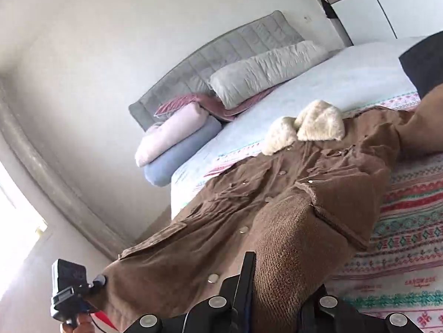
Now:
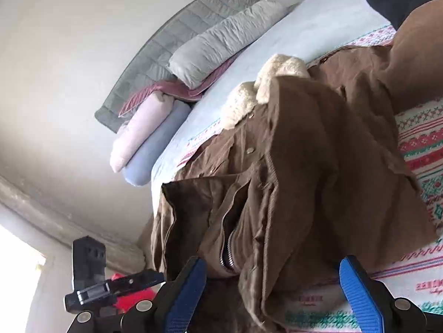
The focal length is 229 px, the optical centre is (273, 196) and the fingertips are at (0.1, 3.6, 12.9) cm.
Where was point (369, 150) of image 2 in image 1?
[380, 192]
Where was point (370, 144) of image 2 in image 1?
[382, 187]
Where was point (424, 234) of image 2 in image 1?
[413, 248]
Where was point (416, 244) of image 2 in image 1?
[407, 253]
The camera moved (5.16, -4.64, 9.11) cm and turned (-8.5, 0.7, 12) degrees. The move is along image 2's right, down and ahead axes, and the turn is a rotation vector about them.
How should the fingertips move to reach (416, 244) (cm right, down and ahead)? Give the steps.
Same point in image 1: (407, 253)
Lens distortion: large, but it has little effect on this depth
Corrected for the turn = (407, 253) rotated by (8.5, -0.7, -12) degrees = (406, 190)
Disparity in y = 190 - 244 = -54 px
Pixels from centre = 190 - 196 = -6 px
Depth = (focal length · move down - pixels from centre · move ahead) / disparity = (229 · (-4.64) - (-6) · 9.11) / (-54) = (-1062.56 - (-54.66)) / (-54) = -1007.9 / (-54) = 18.7 cm
Right of the camera ≈ 13.9 cm
Down from the camera ≈ 4.7 cm
Offset = (right, down, depth) - fingertips = (13.9, 4.7, 18.7) - (0.1, 3.6, 12.9) = (13.8, 1.1, 5.8) cm
Would closing now pinch that exact spot? no
